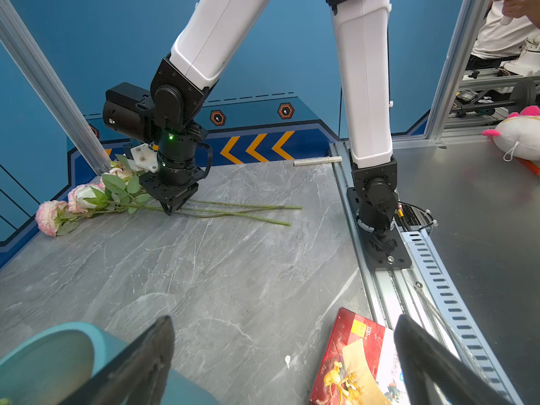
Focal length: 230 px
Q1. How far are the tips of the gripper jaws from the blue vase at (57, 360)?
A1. 15.5 cm.

